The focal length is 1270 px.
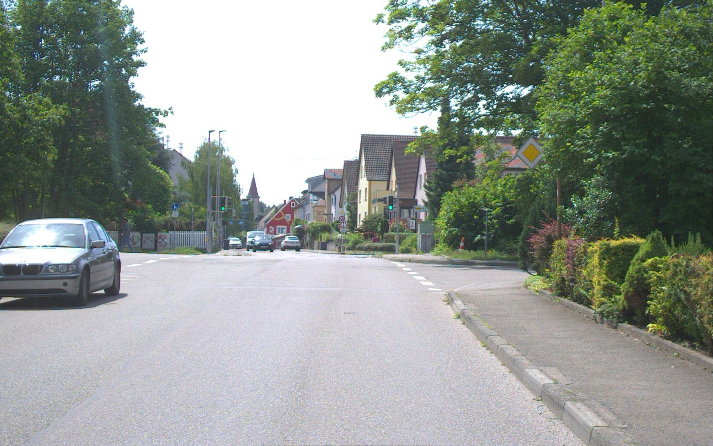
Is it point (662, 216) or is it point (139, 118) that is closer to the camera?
point (662, 216)

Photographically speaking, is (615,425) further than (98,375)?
No

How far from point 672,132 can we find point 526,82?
30676 mm

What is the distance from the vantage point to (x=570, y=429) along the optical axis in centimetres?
891

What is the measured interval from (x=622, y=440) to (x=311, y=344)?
6882 millimetres

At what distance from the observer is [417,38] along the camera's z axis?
44.4m

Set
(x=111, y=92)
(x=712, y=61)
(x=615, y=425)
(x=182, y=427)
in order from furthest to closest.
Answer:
(x=111, y=92) → (x=712, y=61) → (x=182, y=427) → (x=615, y=425)

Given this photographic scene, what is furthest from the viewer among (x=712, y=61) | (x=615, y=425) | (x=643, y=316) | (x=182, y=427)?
(x=712, y=61)

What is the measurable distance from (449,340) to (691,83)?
4.63 metres

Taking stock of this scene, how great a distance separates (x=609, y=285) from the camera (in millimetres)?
15305

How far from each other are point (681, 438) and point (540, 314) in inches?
359

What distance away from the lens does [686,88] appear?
16346 mm

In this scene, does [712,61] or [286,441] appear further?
[712,61]

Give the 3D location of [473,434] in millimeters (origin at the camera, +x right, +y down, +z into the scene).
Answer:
(816, 1464, 8705)

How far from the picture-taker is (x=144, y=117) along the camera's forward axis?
66.9m

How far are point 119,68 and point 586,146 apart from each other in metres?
50.7

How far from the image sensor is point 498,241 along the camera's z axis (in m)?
51.3

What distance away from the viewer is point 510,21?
46.2 metres

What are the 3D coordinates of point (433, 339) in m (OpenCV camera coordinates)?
(0.94, 1.42, 15.12)

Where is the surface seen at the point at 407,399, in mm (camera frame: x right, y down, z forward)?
(436, 1453, 10306)

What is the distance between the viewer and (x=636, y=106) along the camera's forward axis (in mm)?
16749

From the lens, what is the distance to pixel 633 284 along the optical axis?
14.9 meters

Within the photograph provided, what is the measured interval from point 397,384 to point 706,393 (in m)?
2.71
